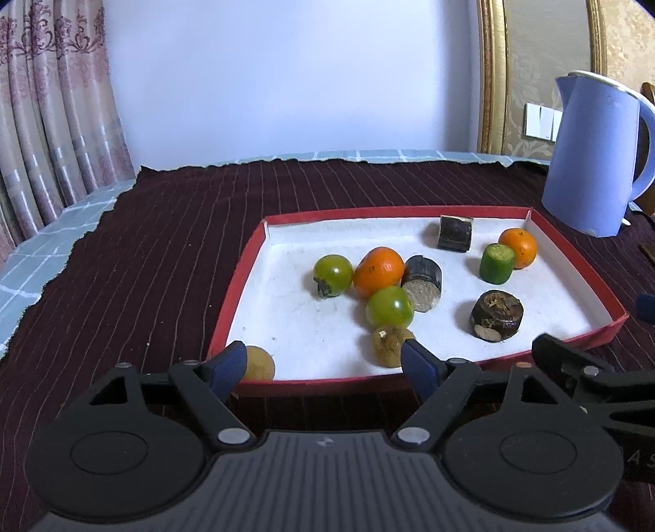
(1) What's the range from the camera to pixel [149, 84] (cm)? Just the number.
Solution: 78.2
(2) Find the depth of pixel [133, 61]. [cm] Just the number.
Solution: 72.9
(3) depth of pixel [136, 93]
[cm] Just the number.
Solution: 80.5
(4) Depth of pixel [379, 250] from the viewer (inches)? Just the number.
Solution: 9.3
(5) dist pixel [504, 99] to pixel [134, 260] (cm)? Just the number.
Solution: 84.8
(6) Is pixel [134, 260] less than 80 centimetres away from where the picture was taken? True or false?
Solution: True
